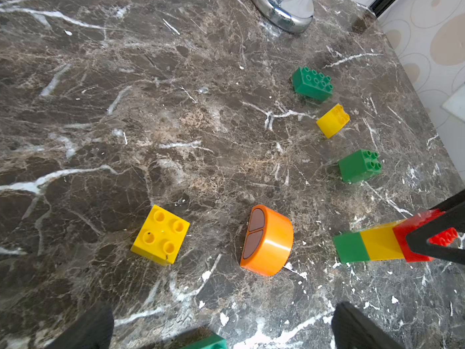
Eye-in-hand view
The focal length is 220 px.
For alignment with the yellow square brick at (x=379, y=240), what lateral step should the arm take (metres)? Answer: Roughly 0.167 metres to the right.
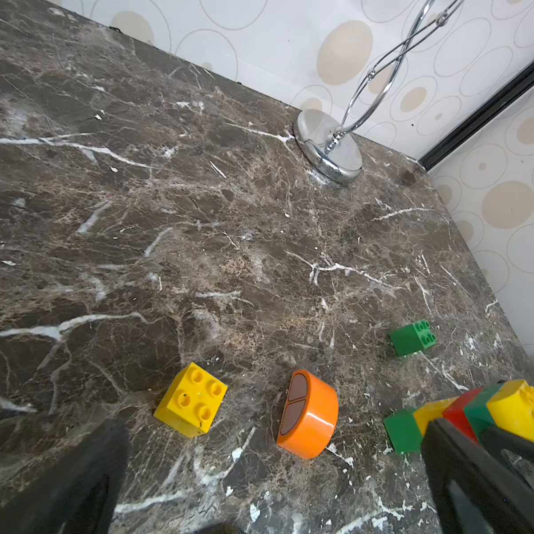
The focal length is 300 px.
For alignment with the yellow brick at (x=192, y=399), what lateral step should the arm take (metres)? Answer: Roughly 0.053 metres to the left.
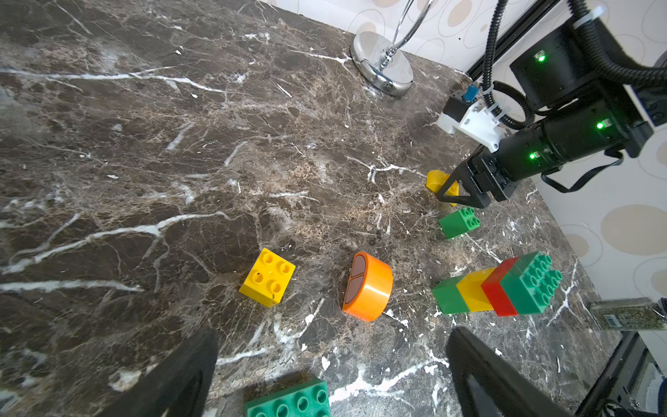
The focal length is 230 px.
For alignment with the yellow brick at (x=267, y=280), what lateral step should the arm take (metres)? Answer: Roughly 0.050 metres to the left.
